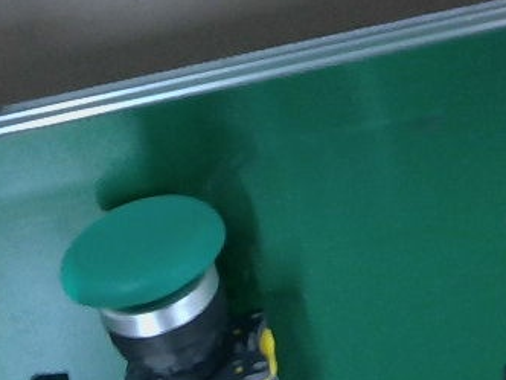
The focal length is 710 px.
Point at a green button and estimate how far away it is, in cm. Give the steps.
Location: (157, 243)
Edge pixels: (63, 286), (220, 218)
Size in pixels = √((220 - 63)² + (286 - 218)²) = 171 px
Actual size ≈ 4.0 cm
Depth = focal length × actual size / size in pixels = 710 × 4.0 / 171 = 16.6 cm
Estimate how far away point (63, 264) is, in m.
0.169
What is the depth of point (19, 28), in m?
0.233
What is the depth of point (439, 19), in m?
0.175
